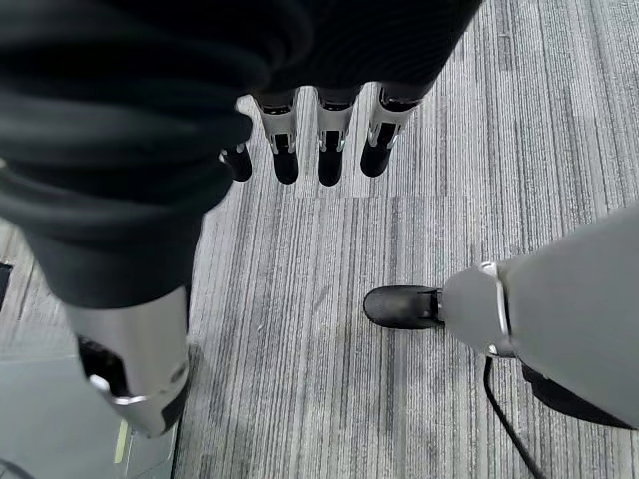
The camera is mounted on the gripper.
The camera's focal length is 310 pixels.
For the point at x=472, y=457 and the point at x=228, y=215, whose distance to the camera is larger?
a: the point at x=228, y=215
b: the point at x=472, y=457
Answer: a
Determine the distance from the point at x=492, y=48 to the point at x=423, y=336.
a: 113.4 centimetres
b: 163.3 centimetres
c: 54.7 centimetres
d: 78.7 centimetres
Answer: c
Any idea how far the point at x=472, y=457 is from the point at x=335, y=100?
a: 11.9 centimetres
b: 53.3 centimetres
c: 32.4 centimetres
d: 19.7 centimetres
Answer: b
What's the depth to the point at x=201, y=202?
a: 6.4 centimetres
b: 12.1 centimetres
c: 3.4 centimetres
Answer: a
